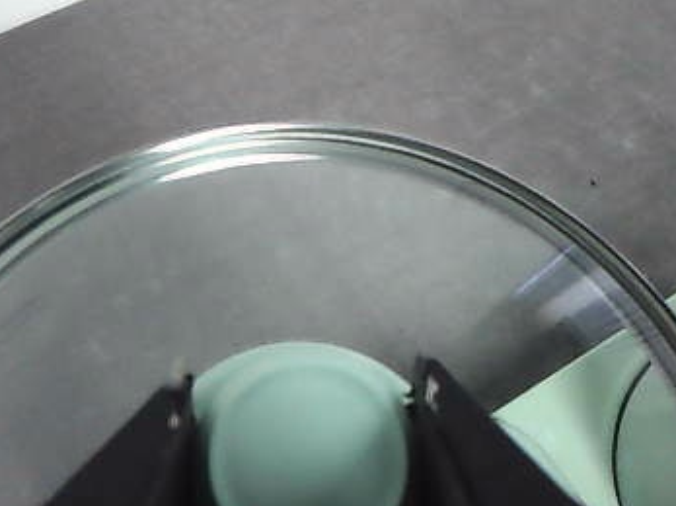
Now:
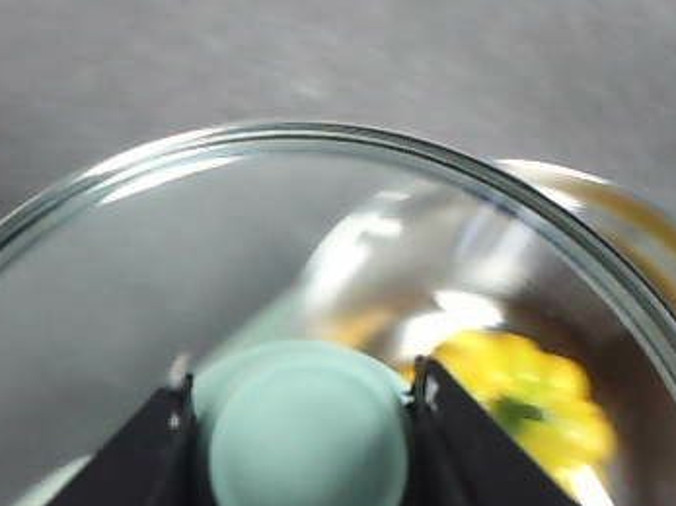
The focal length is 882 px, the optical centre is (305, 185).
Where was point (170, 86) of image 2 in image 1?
[503, 126]
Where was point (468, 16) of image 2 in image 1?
out of view
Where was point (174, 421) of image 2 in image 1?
on the gripper
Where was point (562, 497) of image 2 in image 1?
on the gripper
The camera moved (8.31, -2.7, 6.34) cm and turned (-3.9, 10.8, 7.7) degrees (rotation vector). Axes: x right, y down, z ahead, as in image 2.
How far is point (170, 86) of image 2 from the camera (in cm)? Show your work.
Same point in image 1: (503, 126)
Lens distortion: small
Corrected for the turn = (503, 126) rotated by (3.9, -10.8, -7.7) degrees = (321, 53)
Parallax in x = 321 − 170 = 151 px
Pixels from centre = 321 − 305 = 16 px
Depth = (focal length × move right − pixels from centre × move ahead) ÷ parallax = (882 × 8.31 − 16 × 6.34) ÷ 151 = (7329.42 − 101.44) ÷ 151 = 7227.98 ÷ 151 = 47.9 cm
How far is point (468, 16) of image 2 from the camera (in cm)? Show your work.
Same point in image 1: out of view, so can't triangulate
Depth by eye ≈ 52.8 cm
